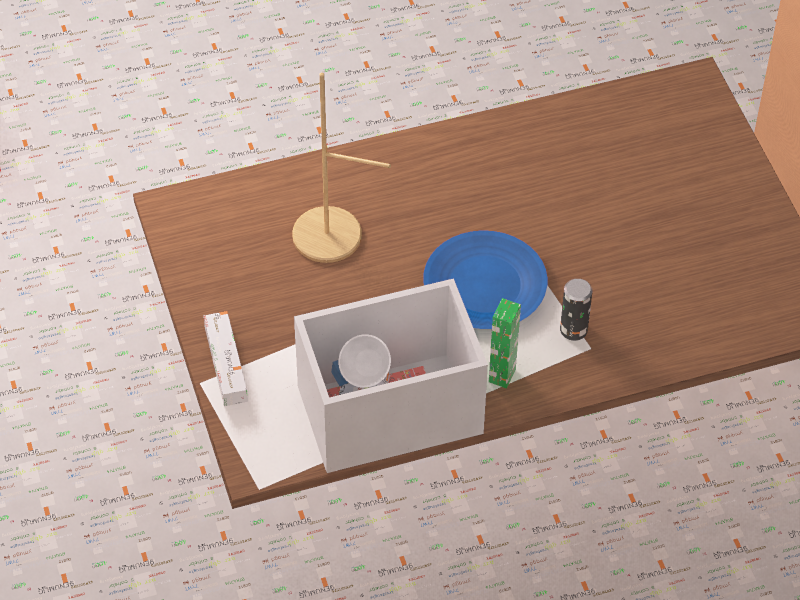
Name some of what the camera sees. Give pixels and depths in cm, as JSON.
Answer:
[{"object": "box", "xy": [504, 343], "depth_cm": 413.2}]

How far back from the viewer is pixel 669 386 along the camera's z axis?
4.25 metres

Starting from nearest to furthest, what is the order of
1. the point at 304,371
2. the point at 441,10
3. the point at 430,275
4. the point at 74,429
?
1. the point at 304,371
2. the point at 430,275
3. the point at 74,429
4. the point at 441,10

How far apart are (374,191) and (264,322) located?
1.267 feet

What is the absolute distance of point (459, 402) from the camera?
4073mm

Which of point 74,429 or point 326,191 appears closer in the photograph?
point 326,191

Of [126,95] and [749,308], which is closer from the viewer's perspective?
[749,308]

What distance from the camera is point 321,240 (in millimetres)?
4433

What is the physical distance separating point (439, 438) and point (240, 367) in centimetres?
39.7

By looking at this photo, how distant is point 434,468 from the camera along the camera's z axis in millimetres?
5078

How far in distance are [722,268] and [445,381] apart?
2.342 feet

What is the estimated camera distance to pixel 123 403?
5179 mm

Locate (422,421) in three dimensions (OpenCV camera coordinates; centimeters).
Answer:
(4.1, 21.9, 408.6)

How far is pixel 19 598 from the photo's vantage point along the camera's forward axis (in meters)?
4.87

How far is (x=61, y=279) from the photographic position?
17.690ft

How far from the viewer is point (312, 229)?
14.599 ft

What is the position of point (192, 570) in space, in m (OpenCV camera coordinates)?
(-0.450, 0.587, 4.917)

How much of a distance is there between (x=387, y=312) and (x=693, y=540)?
1.19 meters
